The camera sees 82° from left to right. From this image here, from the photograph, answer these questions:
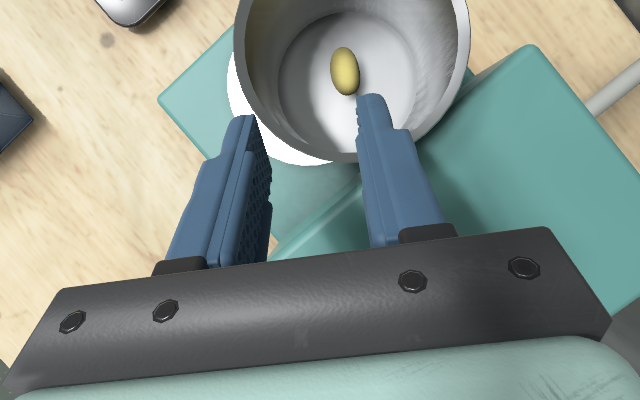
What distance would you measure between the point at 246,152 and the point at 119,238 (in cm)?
29.0

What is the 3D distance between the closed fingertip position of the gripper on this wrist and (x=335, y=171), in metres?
0.141

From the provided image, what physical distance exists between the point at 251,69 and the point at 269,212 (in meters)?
0.097

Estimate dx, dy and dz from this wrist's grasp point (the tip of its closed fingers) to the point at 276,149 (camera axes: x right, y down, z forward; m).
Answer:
(-0.030, -0.013, 0.137)

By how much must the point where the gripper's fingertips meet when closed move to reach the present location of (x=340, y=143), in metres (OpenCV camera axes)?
(0.019, -0.017, 0.131)

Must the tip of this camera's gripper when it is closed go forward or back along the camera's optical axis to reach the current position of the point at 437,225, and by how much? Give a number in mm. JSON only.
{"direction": "back", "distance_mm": 70}

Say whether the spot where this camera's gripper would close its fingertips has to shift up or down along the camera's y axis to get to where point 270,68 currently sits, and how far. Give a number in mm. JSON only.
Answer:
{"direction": "up", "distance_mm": 62}

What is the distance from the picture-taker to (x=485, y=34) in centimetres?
31.6

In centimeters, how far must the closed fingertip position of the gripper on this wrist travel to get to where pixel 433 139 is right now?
8.2

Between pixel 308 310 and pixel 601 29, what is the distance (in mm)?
380

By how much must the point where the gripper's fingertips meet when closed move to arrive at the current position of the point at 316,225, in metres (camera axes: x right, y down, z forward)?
(0.002, 0.041, 0.060)

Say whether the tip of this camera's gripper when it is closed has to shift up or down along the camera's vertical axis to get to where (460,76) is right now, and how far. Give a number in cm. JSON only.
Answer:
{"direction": "up", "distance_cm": 3.3}

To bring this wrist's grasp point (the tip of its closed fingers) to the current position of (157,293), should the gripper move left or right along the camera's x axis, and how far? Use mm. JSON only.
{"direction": "left", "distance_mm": 27}

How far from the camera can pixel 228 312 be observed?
63mm

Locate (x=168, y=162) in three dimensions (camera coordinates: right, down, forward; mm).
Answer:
(-140, -35, 344)

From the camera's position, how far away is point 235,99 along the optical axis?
0.939ft

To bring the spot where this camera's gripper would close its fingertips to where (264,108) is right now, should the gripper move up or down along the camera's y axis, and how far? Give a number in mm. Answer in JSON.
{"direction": "up", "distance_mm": 20}

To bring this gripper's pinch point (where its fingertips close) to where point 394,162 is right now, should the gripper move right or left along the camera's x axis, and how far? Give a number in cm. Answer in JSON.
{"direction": "right", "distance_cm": 2.4}

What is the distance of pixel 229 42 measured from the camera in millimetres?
285

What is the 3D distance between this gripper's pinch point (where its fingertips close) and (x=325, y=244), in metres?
0.079
